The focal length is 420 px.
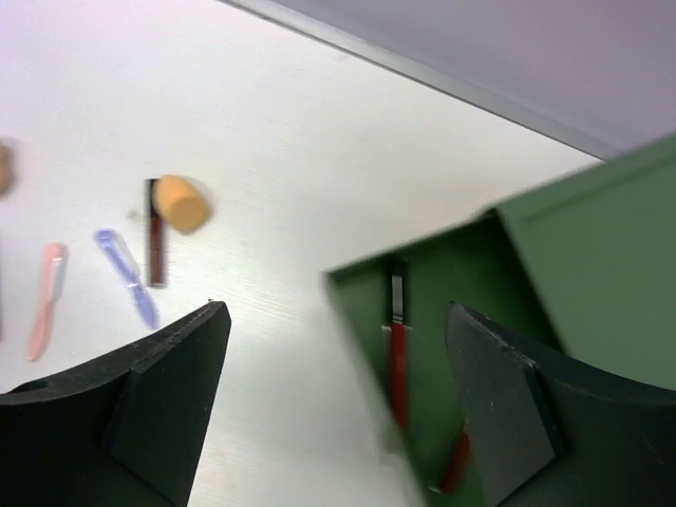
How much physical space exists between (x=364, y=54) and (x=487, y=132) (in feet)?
0.544

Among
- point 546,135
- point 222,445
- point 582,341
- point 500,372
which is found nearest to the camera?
point 500,372

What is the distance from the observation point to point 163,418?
0.094 metres

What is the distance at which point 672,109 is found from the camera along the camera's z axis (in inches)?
16.45

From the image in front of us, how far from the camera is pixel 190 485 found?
0.368ft

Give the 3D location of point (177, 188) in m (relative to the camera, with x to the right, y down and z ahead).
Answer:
(-0.142, -0.057, 0.376)

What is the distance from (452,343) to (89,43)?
0.480m

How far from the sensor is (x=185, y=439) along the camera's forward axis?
0.107 metres

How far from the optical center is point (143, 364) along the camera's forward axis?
8.7 cm

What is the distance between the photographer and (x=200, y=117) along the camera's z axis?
42.6cm

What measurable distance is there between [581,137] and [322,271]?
1.143 ft

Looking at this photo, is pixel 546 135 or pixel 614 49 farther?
pixel 546 135

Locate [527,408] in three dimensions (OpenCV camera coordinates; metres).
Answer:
(0.038, 0.030, 0.080)

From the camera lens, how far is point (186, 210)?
14.70 inches

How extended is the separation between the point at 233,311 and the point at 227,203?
0.106 metres

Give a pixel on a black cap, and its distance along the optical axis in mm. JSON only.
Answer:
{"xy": [398, 292], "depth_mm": 264}

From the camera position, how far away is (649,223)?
0.714 ft
